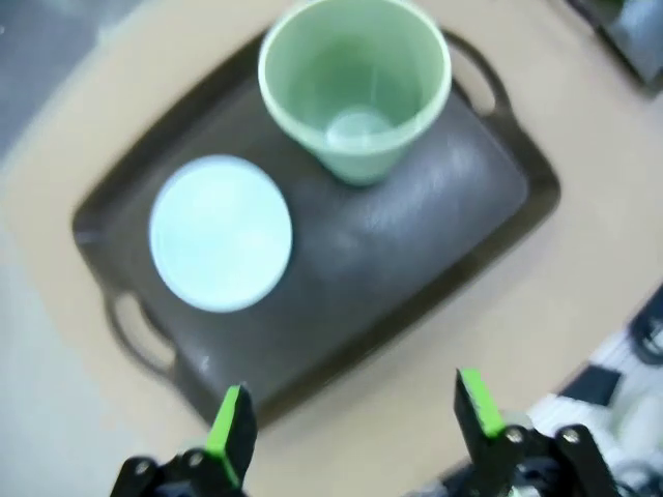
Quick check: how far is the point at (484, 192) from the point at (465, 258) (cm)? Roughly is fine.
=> Approx. 6 centimetres.
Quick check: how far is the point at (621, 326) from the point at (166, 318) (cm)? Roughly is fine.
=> Approx. 46 centimetres.
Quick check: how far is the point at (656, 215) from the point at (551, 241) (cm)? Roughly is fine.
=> Approx. 15 centimetres.
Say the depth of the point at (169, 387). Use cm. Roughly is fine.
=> Approx. 32 centimetres.
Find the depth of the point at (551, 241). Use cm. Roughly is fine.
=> Approx. 30 centimetres.
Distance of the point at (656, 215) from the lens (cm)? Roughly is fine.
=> Approx. 29 centimetres.
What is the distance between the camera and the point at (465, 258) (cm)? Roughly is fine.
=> Approx. 30 centimetres.
